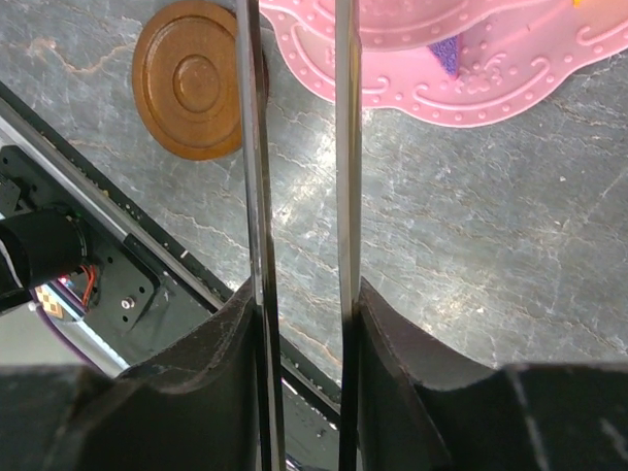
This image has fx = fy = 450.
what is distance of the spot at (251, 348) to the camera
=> Roughly 0.102 meters from the viewpoint.
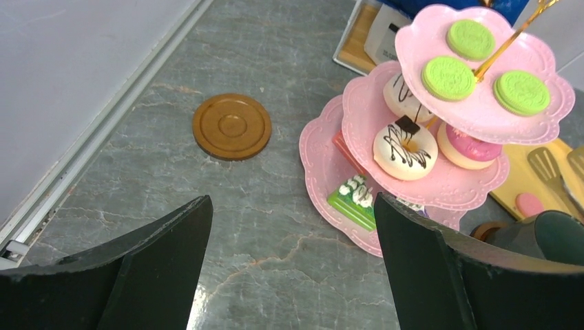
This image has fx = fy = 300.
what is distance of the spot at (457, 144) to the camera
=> Roughly 0.323 meters from the viewpoint.
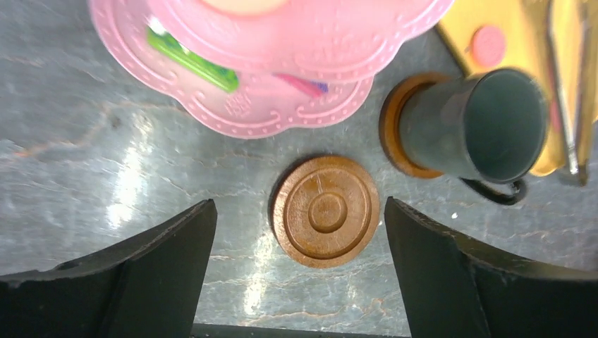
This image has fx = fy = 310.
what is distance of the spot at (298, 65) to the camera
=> Roughly 0.158 meters from the viewpoint.
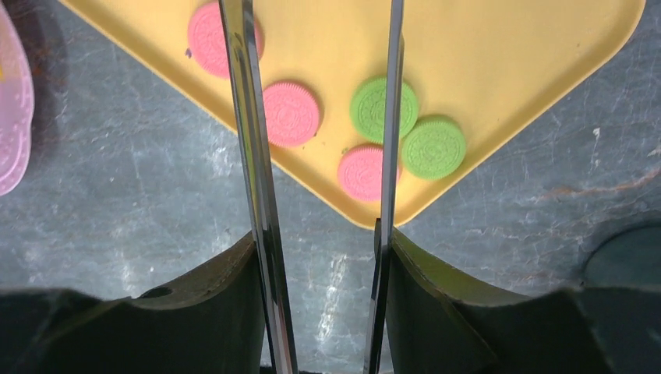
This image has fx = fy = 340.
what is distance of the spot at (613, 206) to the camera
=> Roughly 0.260 meters from the viewpoint.
